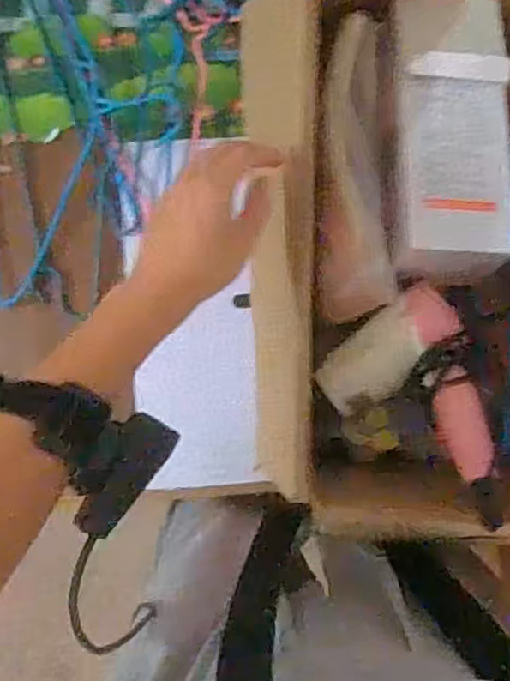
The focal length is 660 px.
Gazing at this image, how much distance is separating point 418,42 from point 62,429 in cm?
46.7

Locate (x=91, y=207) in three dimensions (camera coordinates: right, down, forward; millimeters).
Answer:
(-180, -149, 742)

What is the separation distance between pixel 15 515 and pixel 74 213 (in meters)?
0.484

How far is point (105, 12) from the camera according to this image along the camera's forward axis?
2.382 ft

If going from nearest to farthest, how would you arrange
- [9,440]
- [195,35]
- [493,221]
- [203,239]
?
[9,440] < [203,239] < [493,221] < [195,35]

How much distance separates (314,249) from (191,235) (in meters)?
0.191

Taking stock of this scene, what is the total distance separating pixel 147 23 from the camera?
2.348ft

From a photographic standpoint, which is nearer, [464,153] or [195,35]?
[464,153]

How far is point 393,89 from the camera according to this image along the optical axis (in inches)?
21.62

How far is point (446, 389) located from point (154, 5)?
1.707 feet

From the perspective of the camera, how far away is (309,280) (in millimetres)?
579

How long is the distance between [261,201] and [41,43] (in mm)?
452

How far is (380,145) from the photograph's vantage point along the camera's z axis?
55.0 centimetres

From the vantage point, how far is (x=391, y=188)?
0.547 meters

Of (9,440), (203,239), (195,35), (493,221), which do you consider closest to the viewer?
(9,440)

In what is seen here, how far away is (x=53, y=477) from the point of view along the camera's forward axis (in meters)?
0.345

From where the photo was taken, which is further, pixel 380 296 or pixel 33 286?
pixel 33 286

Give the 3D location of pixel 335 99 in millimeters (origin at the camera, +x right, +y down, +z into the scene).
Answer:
(68, -203, 541)

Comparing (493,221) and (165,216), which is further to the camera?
(493,221)

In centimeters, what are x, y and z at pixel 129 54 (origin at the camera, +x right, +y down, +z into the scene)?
(-13.6, -31.3, 72.1)

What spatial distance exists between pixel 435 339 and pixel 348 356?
7.7 centimetres

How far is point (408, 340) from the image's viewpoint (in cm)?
54.4

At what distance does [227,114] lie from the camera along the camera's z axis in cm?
72.5
